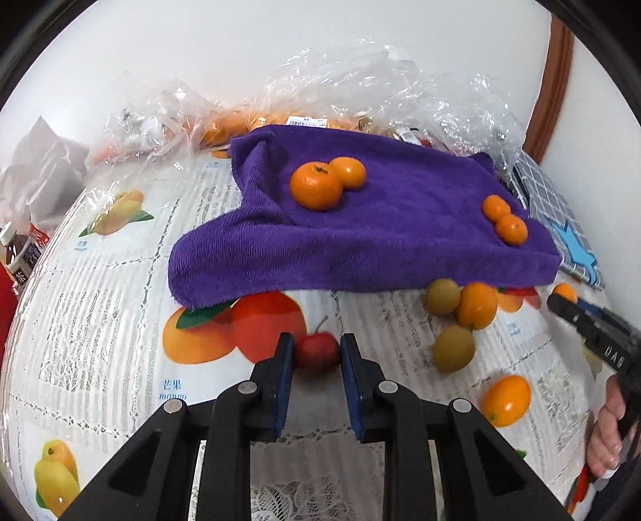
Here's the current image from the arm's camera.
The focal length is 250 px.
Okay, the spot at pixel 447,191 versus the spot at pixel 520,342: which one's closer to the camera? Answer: The spot at pixel 520,342
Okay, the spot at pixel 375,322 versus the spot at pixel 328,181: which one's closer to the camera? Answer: The spot at pixel 375,322
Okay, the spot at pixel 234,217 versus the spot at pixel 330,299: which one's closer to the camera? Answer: The spot at pixel 234,217
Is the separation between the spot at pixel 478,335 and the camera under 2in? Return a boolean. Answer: False
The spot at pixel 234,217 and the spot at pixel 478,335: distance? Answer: 7.0in
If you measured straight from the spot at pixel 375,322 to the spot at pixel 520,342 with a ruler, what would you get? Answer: 5.3in
